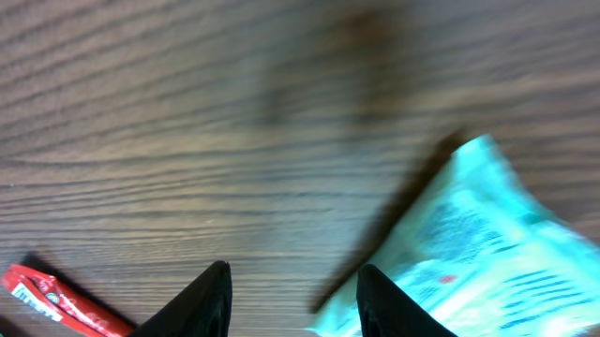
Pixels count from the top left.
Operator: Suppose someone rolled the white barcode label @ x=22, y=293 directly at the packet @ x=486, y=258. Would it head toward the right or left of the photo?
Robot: right
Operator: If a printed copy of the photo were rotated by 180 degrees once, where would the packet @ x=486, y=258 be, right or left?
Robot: left
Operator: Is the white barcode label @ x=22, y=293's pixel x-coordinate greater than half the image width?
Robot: no
